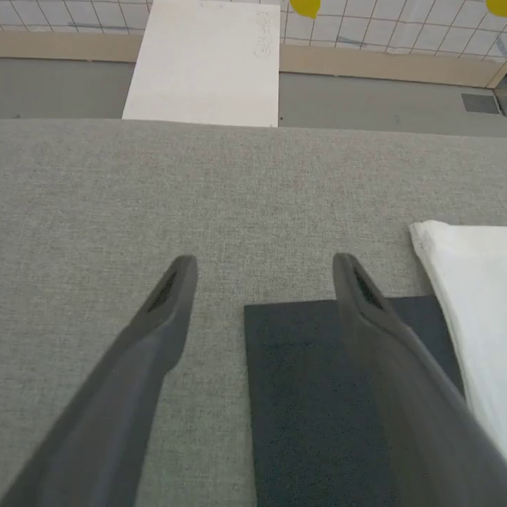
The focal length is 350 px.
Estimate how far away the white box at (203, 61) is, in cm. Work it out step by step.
True size: about 20.5 cm
Edge pixels: (137, 58), (279, 66)
Apparent size = sqrt((279 - 137)^2 + (66 - 58)^2) = 142 px
Depth = focal length * true size / apparent size = 350 * 20.5 / 142 = 50.5 cm
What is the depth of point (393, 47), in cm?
62.6
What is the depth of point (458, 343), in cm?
14.7
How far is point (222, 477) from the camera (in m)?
0.13
